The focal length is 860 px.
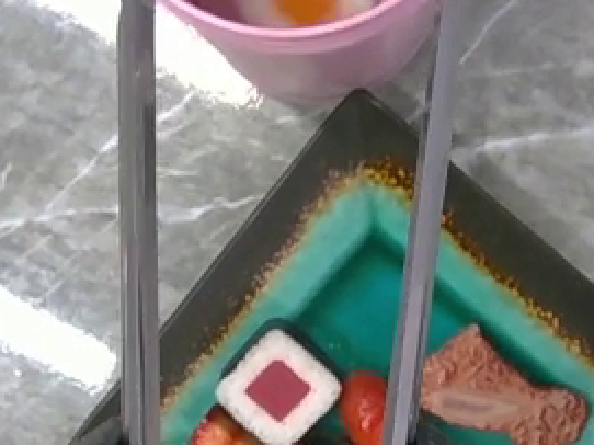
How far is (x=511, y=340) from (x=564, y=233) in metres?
0.053

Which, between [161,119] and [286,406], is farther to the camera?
[161,119]

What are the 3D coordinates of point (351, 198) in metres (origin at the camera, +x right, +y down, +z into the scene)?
(0.023, -0.010, 0.372)

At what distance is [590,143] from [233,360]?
18.2 cm

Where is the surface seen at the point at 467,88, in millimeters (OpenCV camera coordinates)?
(74, -57, 383)

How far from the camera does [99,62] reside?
0.394m

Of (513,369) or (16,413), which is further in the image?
(16,413)

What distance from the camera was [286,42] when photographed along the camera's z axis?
0.804 ft

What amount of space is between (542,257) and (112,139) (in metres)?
0.195

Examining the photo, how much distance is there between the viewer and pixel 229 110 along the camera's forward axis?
390 mm

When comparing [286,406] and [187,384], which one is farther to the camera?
[187,384]

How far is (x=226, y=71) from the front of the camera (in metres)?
0.390

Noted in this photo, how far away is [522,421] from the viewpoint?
1.201 ft

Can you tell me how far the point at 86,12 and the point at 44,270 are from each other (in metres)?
0.117

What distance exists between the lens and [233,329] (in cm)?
37.7

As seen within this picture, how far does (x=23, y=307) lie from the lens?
401 mm

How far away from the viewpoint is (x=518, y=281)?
14.36 inches

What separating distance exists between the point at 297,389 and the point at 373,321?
0.048m

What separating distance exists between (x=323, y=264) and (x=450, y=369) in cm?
7.1

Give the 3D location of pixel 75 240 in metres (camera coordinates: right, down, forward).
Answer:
(-0.101, 0.009, 0.398)

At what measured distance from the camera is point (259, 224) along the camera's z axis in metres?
0.370
